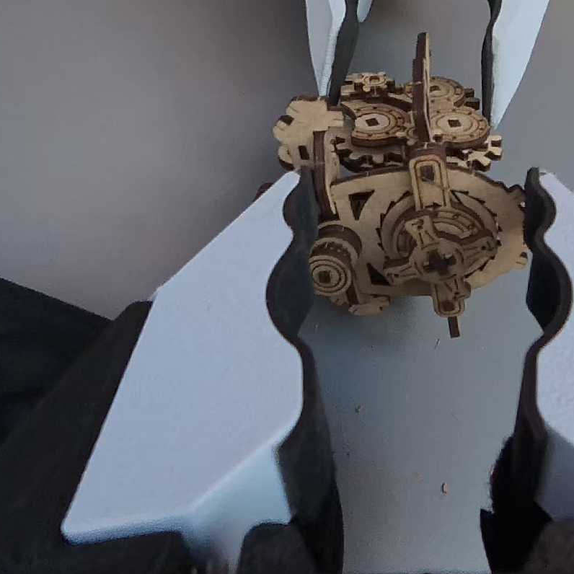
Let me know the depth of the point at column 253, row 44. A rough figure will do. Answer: Its depth is about 26cm.
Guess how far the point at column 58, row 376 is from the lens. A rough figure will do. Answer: Depth: 15cm.
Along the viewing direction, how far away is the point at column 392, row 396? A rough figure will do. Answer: I'd say 18cm.
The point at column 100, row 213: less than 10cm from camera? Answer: no
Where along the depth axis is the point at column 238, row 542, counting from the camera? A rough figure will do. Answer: It's about 7cm away.
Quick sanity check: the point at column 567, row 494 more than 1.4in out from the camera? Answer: yes
